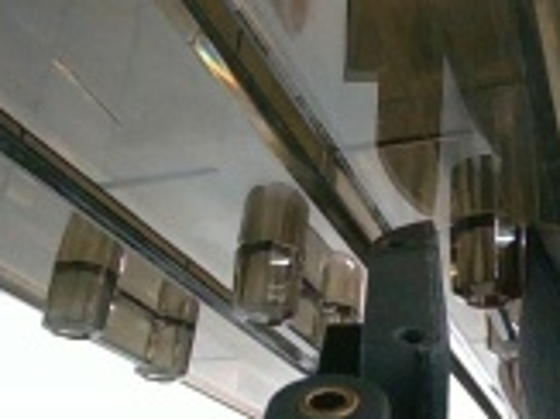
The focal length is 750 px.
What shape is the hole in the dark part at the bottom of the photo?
Round
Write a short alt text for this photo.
Tilted view of shiny brownish fittings along diagonal strips on pale panels, with a dark mechanical part in front.
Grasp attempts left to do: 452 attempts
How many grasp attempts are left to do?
There are 452 grasp attempts left to do.
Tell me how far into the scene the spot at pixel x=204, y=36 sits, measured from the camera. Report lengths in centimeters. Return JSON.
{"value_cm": 6.6}
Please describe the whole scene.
The view is tilted and shows pale, glossy panels crossed by long dark strips running diagonally. Several brownish, shiny, rounded pieces sit along the strips, and a dark gripper-like part rises from the bottom. The lower left corner is very bright.
